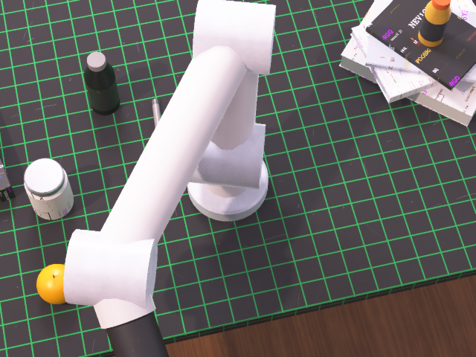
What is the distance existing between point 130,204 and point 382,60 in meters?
0.58

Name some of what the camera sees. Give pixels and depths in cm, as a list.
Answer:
- bottle (101,85): 168.1 cm

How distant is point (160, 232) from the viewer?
1.41 meters

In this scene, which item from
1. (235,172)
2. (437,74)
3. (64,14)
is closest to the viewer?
(235,172)

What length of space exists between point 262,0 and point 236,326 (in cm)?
62.0

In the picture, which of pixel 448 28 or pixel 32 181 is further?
pixel 448 28

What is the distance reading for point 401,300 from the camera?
2489 millimetres

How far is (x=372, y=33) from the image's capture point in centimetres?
176.3

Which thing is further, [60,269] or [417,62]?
[417,62]

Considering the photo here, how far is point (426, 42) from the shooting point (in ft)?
5.71

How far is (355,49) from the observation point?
1788 mm

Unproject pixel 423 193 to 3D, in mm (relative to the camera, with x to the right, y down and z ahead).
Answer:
(309, 24, 1704)

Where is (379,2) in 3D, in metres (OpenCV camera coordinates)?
(0.249, -0.309, 1.799)

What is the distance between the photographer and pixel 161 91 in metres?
1.79

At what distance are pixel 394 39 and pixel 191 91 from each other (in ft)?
1.57

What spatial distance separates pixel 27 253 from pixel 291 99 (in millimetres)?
521

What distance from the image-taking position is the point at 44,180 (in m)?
1.60

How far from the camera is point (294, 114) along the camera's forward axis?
1.77m
